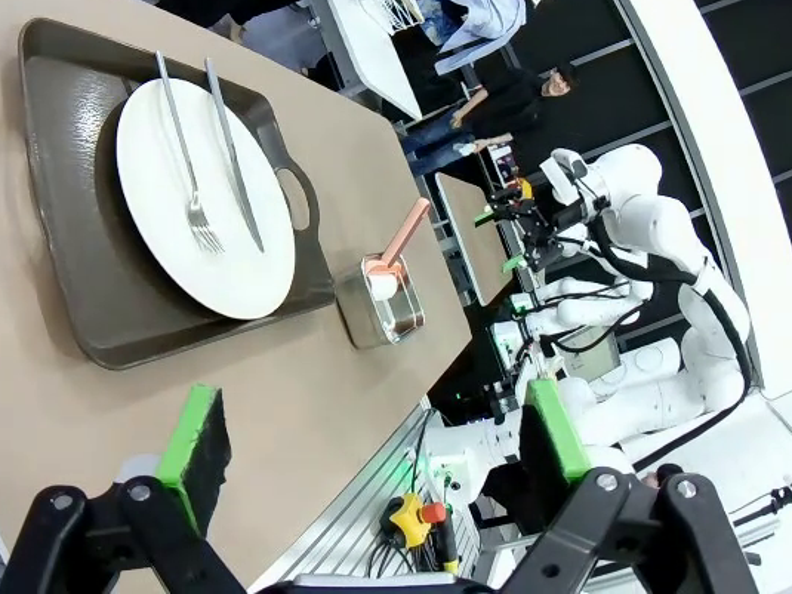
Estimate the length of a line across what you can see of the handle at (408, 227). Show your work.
True span ≈ 10.9 cm
Endpoints: (384, 266), (425, 201)
Span in the image = √((425 − 384)² + (266 − 201)²) = 77 px
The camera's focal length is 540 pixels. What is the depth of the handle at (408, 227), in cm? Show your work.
Depth = focal length × true span ÷ span in the image = 540 × 10.9 ÷ 77 = 76.4 cm
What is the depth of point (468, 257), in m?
2.229
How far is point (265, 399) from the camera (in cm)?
50.3
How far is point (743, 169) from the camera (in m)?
3.922
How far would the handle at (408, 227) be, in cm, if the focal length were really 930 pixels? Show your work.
Depth = focal length × true span ÷ span in the image = 930 × 10.9 ÷ 77 = 131.6 cm
